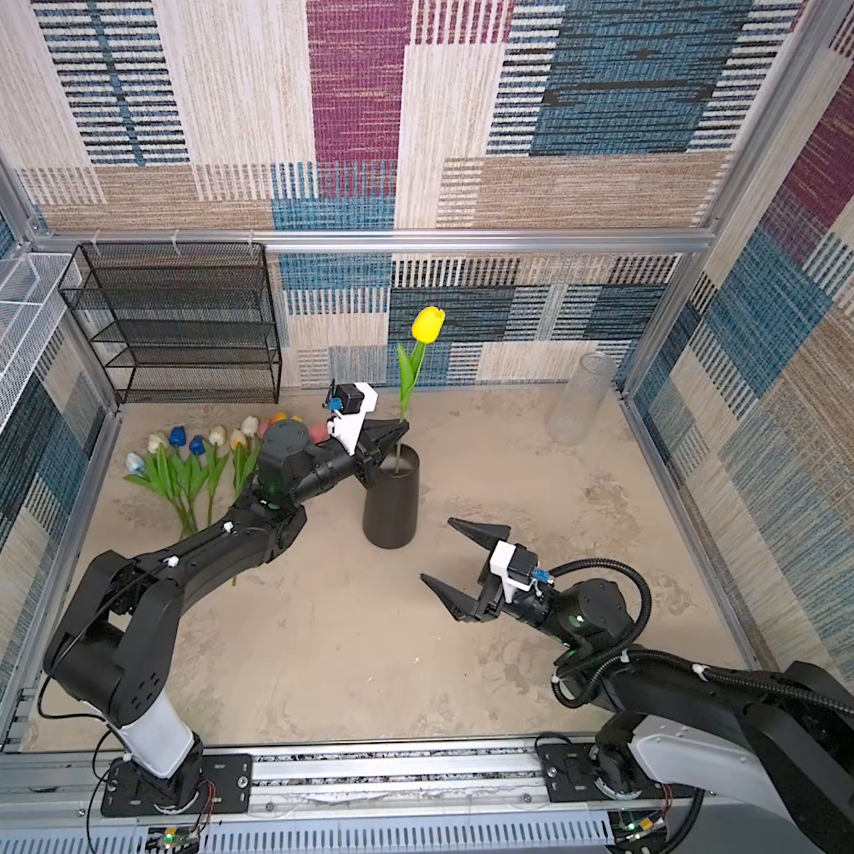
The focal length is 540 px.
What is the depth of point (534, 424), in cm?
118.9
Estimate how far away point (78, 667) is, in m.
0.46
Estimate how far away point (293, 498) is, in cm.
67.8
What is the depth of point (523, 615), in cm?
68.2
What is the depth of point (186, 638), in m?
0.88
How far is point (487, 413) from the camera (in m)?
1.21
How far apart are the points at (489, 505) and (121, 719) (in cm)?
75.4
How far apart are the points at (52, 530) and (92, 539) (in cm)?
8.8
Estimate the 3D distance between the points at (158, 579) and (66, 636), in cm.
9.1
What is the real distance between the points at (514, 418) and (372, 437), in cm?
57.7
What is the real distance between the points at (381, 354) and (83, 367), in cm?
64.6
